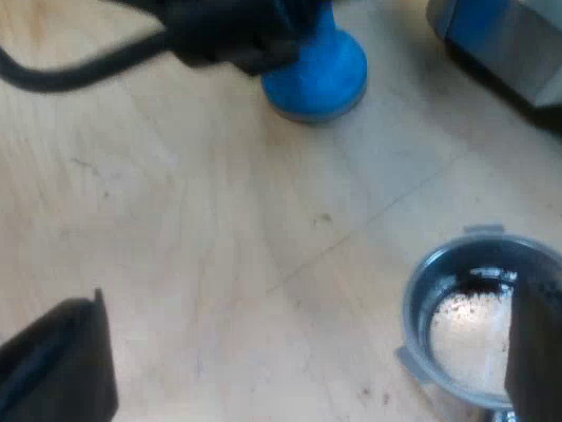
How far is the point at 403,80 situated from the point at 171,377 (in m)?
0.167

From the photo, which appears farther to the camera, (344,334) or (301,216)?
(301,216)

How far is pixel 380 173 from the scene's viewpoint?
27.4 centimetres

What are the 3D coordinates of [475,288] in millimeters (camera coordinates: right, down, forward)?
(72, 29, 237)

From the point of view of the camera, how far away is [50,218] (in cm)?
29.3

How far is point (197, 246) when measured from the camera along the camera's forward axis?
0.892 ft

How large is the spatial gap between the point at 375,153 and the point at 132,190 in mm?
110

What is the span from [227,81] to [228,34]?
137mm

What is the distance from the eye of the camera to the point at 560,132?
0.270 meters

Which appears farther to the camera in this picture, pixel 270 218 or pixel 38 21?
pixel 38 21

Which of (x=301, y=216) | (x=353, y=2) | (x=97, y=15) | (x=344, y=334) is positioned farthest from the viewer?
(x=97, y=15)

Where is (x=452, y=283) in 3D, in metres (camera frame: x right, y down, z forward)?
(0.064, 0.027, 0.237)

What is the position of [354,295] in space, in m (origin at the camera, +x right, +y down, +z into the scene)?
(0.028, 0.033, 0.247)

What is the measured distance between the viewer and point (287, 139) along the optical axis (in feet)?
0.962

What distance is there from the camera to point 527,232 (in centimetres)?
24.8

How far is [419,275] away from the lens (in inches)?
9.13

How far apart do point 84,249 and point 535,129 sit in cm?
19.9

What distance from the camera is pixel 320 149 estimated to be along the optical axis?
0.287 meters

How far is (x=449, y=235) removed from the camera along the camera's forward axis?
0.253 meters

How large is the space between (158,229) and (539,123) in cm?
17.0

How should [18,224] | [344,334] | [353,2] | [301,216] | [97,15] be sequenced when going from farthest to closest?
1. [97,15]
2. [353,2]
3. [18,224]
4. [301,216]
5. [344,334]

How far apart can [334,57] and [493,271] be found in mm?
116

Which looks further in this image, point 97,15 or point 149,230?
point 97,15
